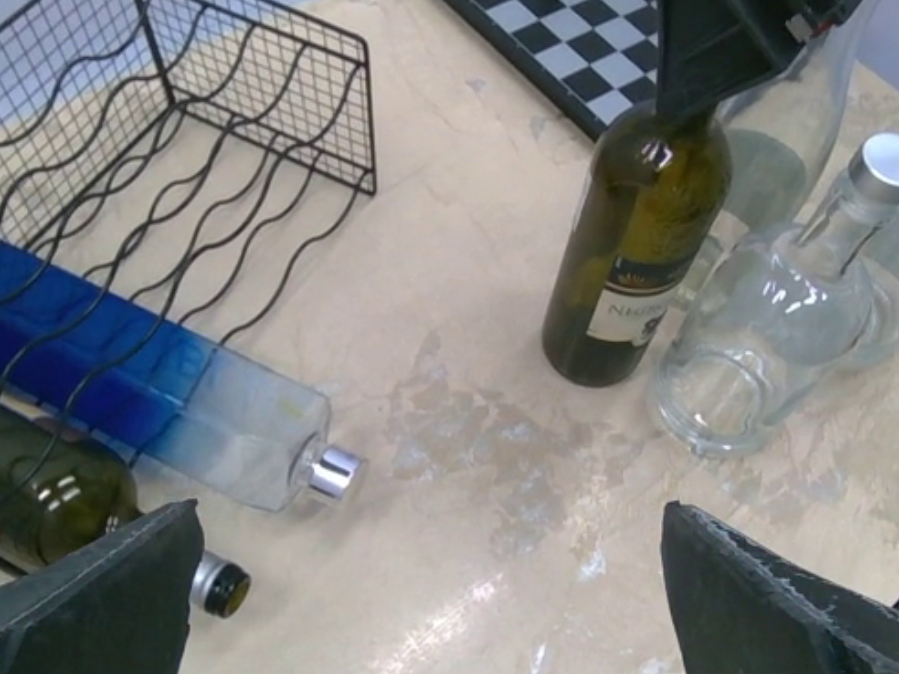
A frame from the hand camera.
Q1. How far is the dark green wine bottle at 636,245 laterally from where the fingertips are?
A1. 9.6 centimeters right.

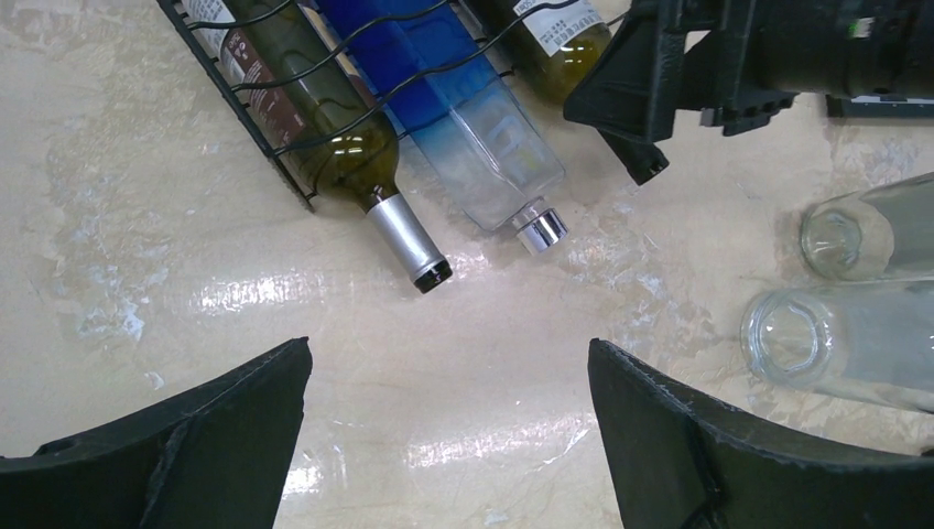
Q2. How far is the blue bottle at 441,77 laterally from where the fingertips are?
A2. 1.4 centimeters left.

